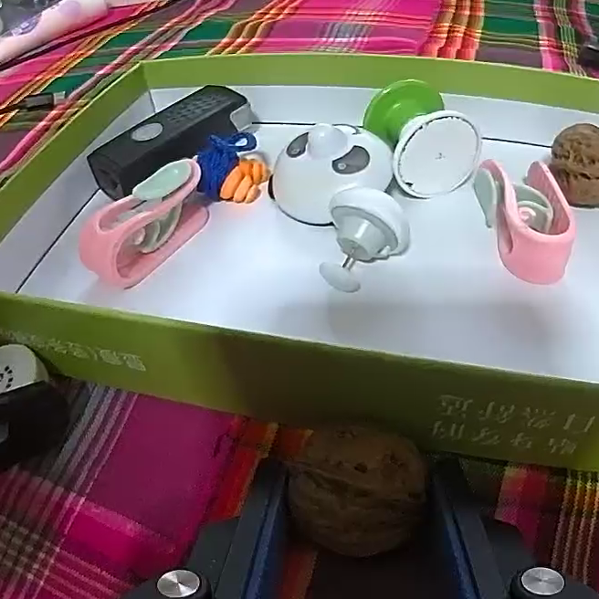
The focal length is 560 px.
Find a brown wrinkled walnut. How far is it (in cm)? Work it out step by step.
Pixel: (357, 488)
Edges: (287, 491), (426, 491)
Apparent size = 426 - 287 = 139 px
Real size ≈ 2.9 cm
Distance = focal length × real size / apparent size = 560 × 2.9 / 139 = 11.7 cm
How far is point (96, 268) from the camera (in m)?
0.169
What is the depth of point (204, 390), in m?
0.134
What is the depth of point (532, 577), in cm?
7.9
